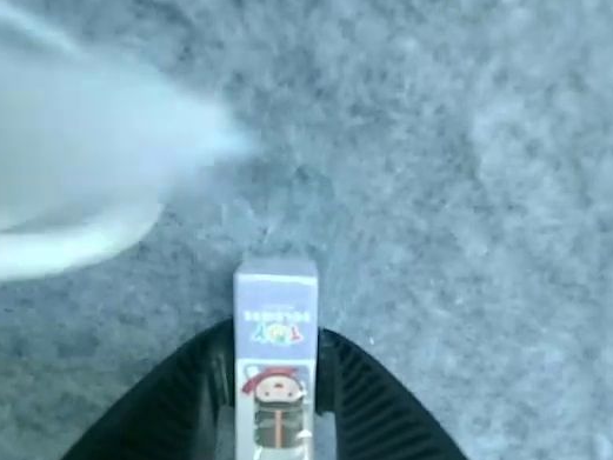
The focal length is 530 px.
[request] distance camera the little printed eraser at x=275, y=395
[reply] Around 10.9 centimetres.
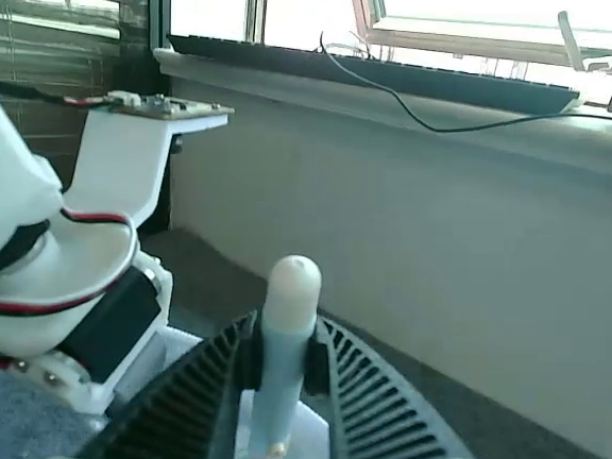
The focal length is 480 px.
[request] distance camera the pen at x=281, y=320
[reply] Around 11.6 centimetres.
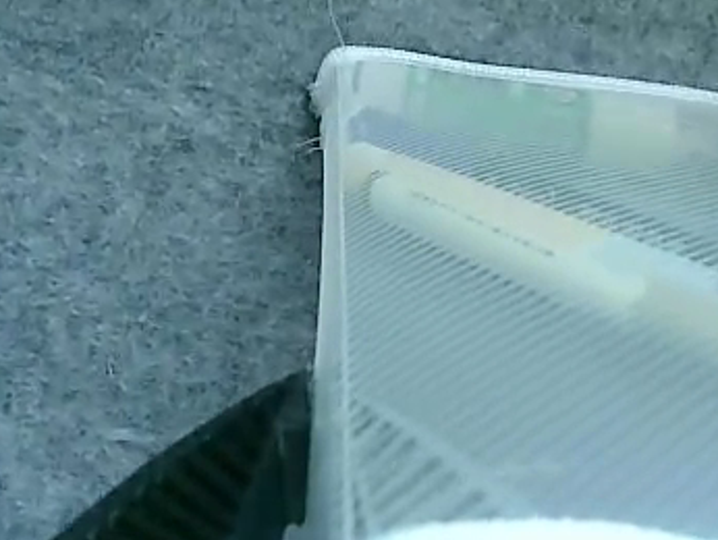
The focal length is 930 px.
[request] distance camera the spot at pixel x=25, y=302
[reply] Around 26.0 centimetres.
